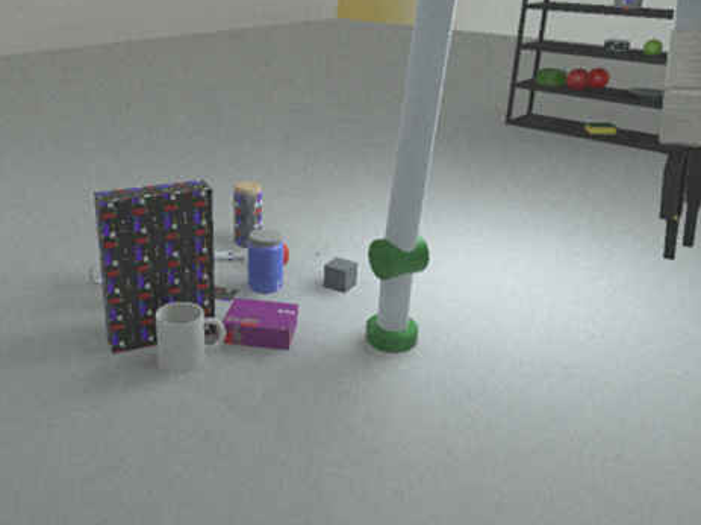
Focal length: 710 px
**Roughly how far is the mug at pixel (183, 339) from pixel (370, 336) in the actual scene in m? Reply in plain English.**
Around 0.34 m.

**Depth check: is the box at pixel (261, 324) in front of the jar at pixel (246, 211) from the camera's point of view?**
yes

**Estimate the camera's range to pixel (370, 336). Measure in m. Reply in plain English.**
Approximately 1.31 m.

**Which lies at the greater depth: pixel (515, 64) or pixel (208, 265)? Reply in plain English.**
Pixel (515, 64), by depth.

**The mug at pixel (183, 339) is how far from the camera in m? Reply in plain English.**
Estimated at 1.17 m.

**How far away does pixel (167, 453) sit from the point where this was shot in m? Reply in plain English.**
1.01 m or so.

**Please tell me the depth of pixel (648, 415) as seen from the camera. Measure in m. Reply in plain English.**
Approximately 1.19 m.

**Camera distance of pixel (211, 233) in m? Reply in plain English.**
Around 1.23 m.

